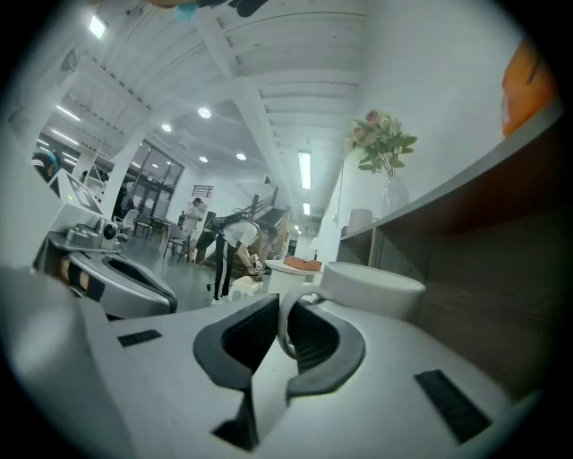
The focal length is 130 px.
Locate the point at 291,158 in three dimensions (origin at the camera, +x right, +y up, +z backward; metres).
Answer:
(0.094, 1.385, -2.651)

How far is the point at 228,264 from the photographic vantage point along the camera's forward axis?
1445 mm

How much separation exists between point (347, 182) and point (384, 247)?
4.287 feet

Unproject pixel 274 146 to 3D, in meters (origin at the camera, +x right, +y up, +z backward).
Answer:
(-0.227, 1.414, -2.245)

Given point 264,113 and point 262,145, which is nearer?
point 264,113

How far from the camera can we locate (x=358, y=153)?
316 mm

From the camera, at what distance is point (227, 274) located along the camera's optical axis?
1459mm

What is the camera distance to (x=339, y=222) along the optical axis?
1430 mm

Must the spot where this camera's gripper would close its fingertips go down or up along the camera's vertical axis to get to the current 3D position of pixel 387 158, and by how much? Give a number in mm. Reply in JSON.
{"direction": "up", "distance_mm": 220}

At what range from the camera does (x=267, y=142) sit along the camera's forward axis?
2029mm

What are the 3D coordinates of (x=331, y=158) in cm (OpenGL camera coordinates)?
(84.3, 124.7, -232.3)

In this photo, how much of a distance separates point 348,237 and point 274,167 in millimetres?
2693

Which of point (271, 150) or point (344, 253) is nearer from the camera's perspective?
point (344, 253)

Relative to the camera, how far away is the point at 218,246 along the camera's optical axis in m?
1.441

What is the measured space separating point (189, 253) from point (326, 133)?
388.8cm

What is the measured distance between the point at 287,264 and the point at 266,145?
77.51 inches

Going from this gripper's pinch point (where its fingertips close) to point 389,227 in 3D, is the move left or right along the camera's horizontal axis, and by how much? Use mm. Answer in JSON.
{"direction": "right", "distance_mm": 189}

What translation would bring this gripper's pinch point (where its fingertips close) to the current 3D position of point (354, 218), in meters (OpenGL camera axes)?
(0.240, 0.075, -0.333)

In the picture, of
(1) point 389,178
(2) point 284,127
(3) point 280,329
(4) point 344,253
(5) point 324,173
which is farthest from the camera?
(5) point 324,173

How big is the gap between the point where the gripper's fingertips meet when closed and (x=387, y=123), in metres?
0.403

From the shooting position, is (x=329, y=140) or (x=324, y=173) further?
(x=324, y=173)

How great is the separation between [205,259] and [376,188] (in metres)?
3.618

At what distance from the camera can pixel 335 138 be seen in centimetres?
185.3

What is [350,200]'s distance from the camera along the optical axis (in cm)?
110.0

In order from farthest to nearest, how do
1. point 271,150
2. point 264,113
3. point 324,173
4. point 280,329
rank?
point 324,173 > point 271,150 > point 264,113 > point 280,329

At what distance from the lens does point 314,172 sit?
2935 mm

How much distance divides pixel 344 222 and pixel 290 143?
1842 millimetres
